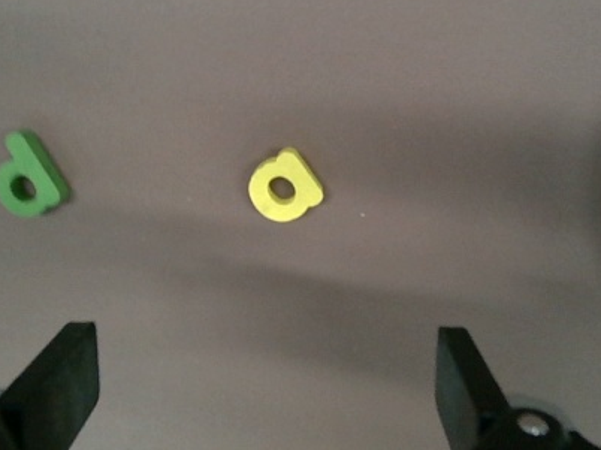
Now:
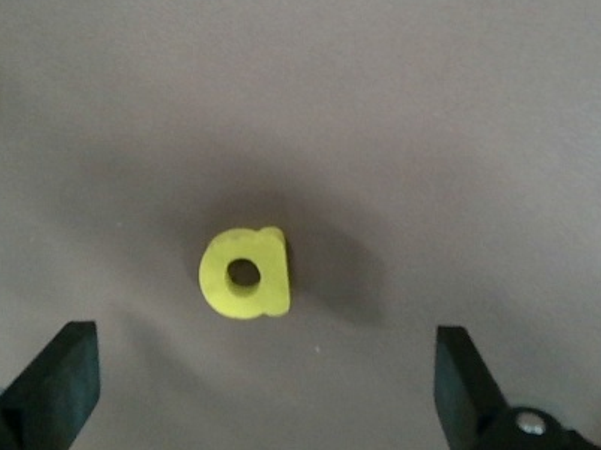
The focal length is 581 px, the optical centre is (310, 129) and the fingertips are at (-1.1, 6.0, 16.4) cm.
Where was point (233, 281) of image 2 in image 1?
[277, 195]
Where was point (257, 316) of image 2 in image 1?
[305, 211]
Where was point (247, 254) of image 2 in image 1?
[277, 173]
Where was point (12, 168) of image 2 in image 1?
[106, 198]
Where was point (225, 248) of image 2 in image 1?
[260, 176]
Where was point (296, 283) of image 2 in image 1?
[324, 177]
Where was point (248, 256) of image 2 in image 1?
[278, 174]
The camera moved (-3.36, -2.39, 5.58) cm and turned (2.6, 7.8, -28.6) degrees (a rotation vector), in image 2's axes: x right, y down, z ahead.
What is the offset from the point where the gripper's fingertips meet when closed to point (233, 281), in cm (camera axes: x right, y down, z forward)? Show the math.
In image 1: (277, 195)
Lens distortion: small
Corrected for the turn = (277, 195) rotated by (-2.6, -7.8, 28.6) degrees = (164, 178)
Disparity in y = 178 - 281 = -103 px
Pixels from centre = 178 - 129 = 49 px
Depth = (focal length · move down - pixels from centre · move ahead) / disparity = (581 · (-2.39) - 49 · 5.58) / (-103) = (-1388.59 - 273.42) / (-103) = -1662.01 / (-103) = 16.1 cm
Right of the camera = (x - centre x) · depth / focal length = (233 - 310) · 16.1 / 581 = -2.1 cm
Down from the camera = (y - centre y) · depth / focal length = (281 - 129) · 16.1 / 581 = 4.2 cm
Offset = (right, down, depth) - fingertips = (-2.1, 4.2, 16.1) - (-1.1, 6.0, 16.4) = (-1.0, -1.8, -0.3) cm
Would the fingertips close on that exact spot? maybe
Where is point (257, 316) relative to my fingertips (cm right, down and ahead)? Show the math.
In image 1: (305, 211)
Lens distortion: small
Corrected for the turn = (305, 211) rotated by (-2.6, -7.8, 28.6) degrees = (182, 206)
Disparity in y = 206 - 316 = -110 px
Pixels from centre = 206 - 129 = 77 px
Depth = (focal length · move down - pixels from centre · move ahead) / disparity = (581 · (-2.39) - 77 · 5.58) / (-110) = (-1388.59 - 429.66) / (-110) = -1818.25 / (-110) = 16.5 cm
Right of the camera = (x - centre x) · depth / focal length = (257 - 310) · 16.5 / 581 = -1.5 cm
Down from the camera = (y - centre y) · depth / focal length = (316 - 129) · 16.5 / 581 = 5.3 cm
Offset = (right, down, depth) - fingertips = (-1.5, 5.3, 16.5) - (-1.1, 6.0, 16.4) = (-0.4, -0.7, 0.1) cm
Would the fingertips close on that exact spot? yes
